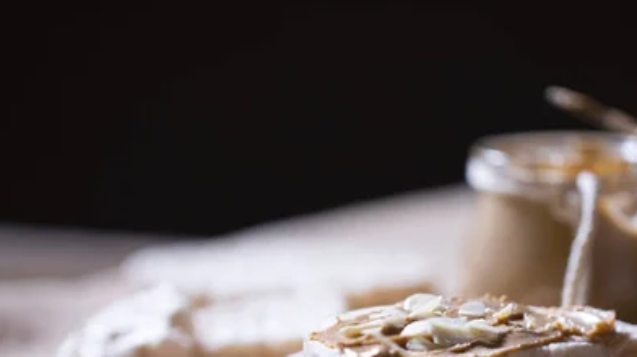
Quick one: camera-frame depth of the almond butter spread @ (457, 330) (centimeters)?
42.4 cm
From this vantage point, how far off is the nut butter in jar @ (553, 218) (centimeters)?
52.6 cm
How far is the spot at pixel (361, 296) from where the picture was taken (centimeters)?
57.5 cm
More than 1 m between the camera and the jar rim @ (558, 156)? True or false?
False
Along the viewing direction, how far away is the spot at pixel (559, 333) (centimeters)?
43.1 cm
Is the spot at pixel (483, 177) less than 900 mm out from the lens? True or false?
True
